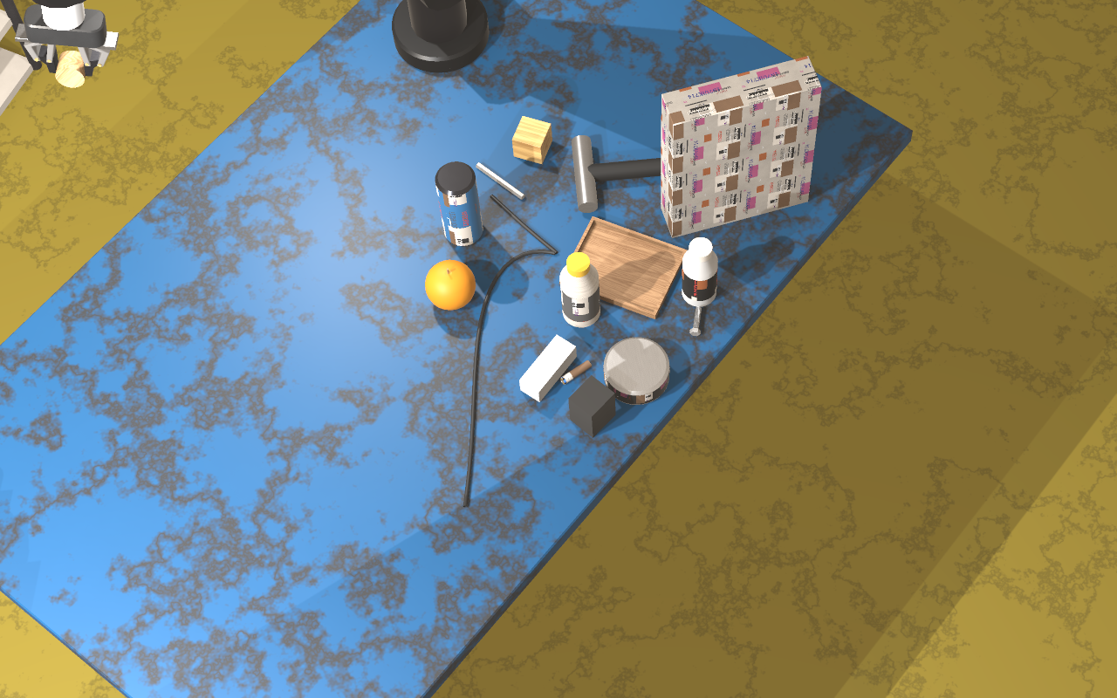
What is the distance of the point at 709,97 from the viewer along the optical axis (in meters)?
2.501

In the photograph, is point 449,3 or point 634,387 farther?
point 449,3

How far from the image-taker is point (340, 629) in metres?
2.470

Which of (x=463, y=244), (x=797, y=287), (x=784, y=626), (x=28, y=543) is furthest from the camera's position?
(x=797, y=287)

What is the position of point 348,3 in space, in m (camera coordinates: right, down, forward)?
(-0.412, -0.680, 3.955)

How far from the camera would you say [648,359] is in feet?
8.501

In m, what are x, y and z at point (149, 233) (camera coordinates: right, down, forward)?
(-0.560, -0.158, 2.758)

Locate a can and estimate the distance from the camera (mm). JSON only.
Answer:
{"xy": [636, 370], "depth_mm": 2584}

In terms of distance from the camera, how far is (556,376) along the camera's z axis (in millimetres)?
2609

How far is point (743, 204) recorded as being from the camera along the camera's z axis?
8.835ft

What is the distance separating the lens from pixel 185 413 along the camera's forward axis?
2623 mm

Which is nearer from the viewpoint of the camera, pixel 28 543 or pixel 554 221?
pixel 28 543

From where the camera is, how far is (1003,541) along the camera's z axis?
3.355 metres

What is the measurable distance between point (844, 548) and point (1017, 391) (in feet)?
1.405

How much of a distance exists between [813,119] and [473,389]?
55.7cm

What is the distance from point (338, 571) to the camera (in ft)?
8.225

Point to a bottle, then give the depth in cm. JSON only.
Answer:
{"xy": [699, 273], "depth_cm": 259.3}

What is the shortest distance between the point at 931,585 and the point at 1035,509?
0.228 meters

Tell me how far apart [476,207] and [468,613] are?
546 mm
